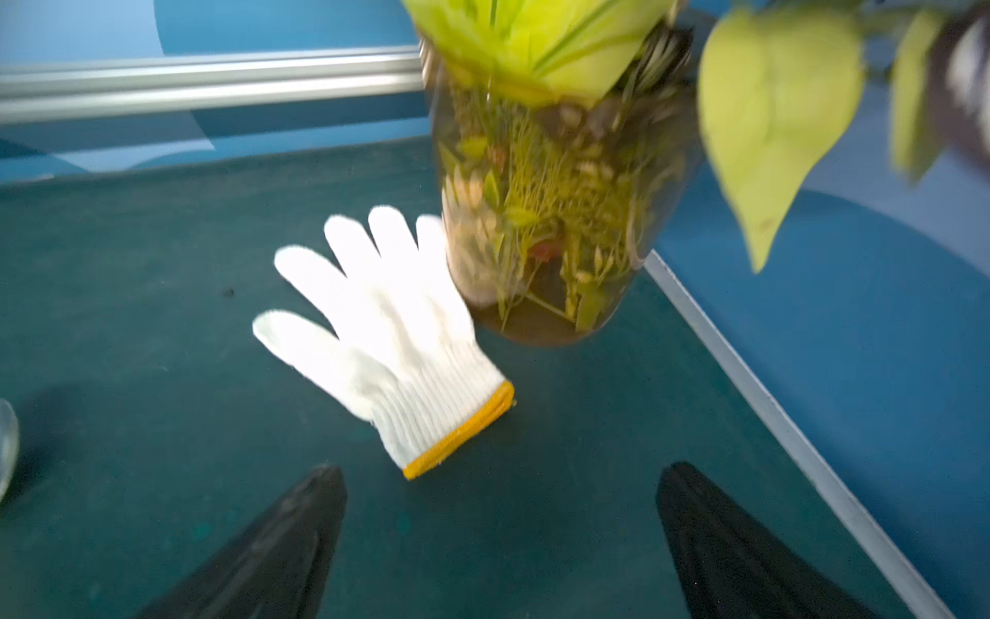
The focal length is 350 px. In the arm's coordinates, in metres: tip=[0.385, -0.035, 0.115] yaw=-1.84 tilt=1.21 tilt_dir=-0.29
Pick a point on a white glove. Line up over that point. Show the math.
White glove: pixel (396, 332)
Going straight down, the gripper lands at: (491, 568)
Gap right in the picture ≈ -0.069 m
Gap up in the picture ≈ 0.124 m
Picture right, in the arm's axes = (cos(yaw), sin(yaw)) = (cos(-1.84), sin(-1.84)) = (-0.266, -0.964)
Picture up, in the arm's axes = (-sin(yaw), cos(yaw)) = (0.964, -0.266)
Move = gap right * picture right + gap up * picture up = -0.069 * (-0.266, -0.964) + 0.124 * (0.964, -0.266) = (0.138, 0.034) m
Target = tip + move = (0.385, -0.035) + (0.138, 0.034) = (0.523, -0.001) m
Distance to move = sqrt(0.138^2 + 0.034^2) = 0.142 m
Lined up before the move (within 0.02 m)? 0.142 >= 0.02, so no
